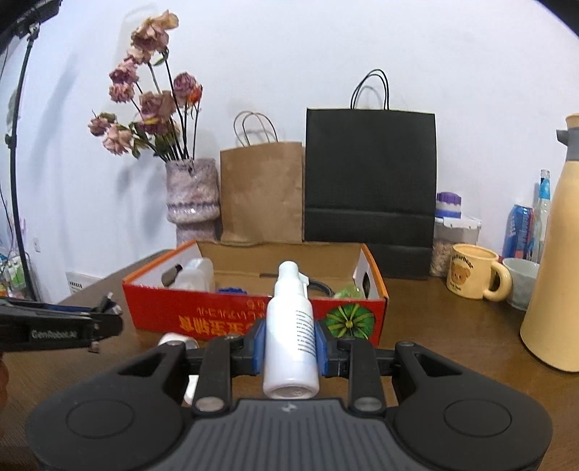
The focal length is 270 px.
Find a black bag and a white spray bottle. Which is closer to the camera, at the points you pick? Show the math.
Black bag: at (371, 162), depth ≈ 46.0 cm
White spray bottle: at (290, 370), depth ≈ 10.3 cm
Compare the depths: 10.3 < 46.0
Closer: white spray bottle
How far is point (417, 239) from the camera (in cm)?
47.3
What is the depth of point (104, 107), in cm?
67.4
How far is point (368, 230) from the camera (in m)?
0.496
